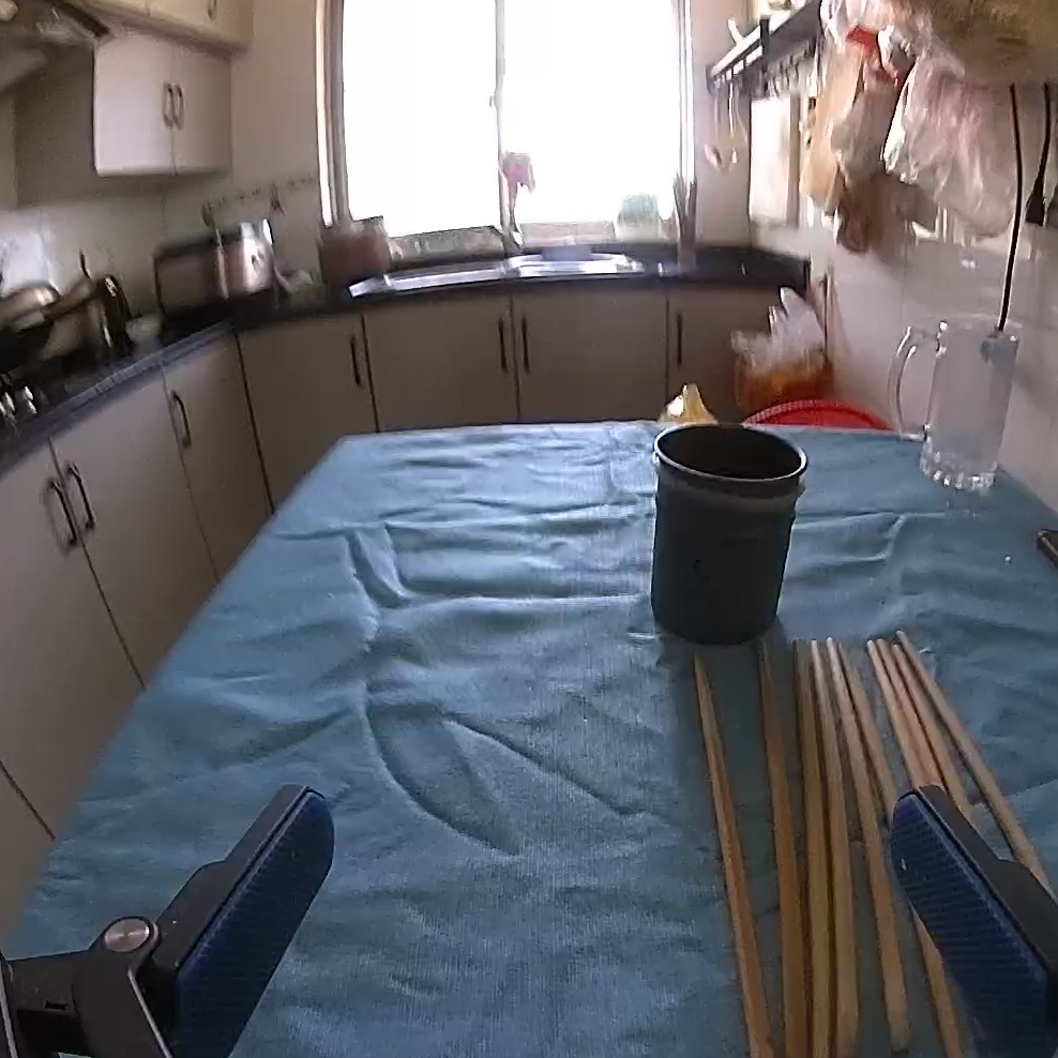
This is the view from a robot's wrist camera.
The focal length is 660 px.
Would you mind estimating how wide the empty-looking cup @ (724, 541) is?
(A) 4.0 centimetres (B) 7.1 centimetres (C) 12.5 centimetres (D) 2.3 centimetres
B

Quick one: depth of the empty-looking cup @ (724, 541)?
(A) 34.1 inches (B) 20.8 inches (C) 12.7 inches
C

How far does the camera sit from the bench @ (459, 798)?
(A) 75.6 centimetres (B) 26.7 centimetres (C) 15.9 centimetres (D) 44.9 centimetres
B

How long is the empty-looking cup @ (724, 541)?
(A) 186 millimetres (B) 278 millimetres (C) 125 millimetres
C

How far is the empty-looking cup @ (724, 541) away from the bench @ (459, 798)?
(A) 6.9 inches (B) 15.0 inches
A

